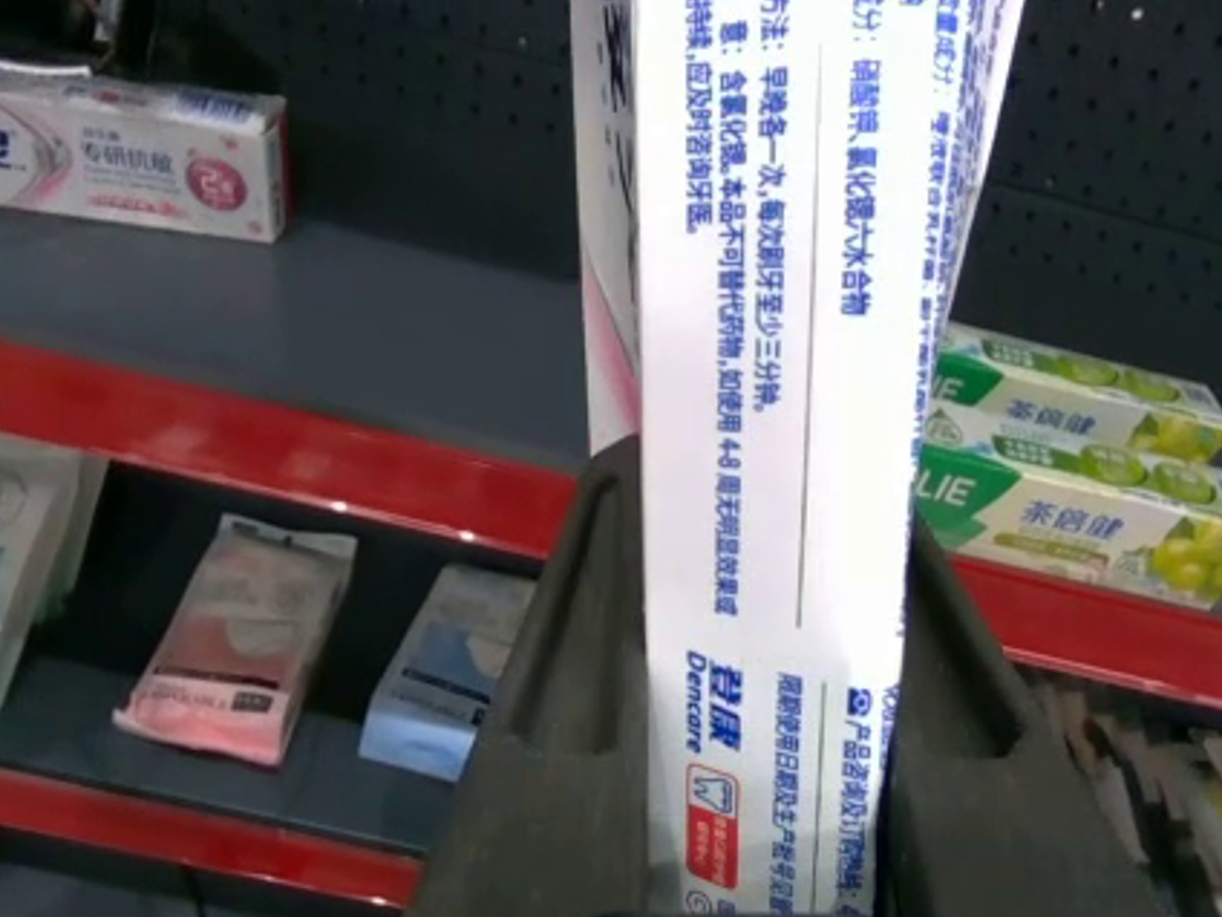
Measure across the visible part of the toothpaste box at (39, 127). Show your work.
True span ≈ 6.5 cm
Endpoints: (28, 210), (47, 75)
Span in pixels = √((47 − 28)² + (210 − 75)²) = 136 px
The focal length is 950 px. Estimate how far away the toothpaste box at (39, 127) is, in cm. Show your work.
Depth = focal length × true span ÷ span in pixels = 950 × 6.5 ÷ 136 = 45.4 cm
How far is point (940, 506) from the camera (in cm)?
39.0
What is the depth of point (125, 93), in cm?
44.1
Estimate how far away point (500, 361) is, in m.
0.444
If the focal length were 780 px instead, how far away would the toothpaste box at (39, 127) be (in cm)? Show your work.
Depth = focal length × true span ÷ span in pixels = 780 × 6.5 ÷ 136 = 37.3 cm
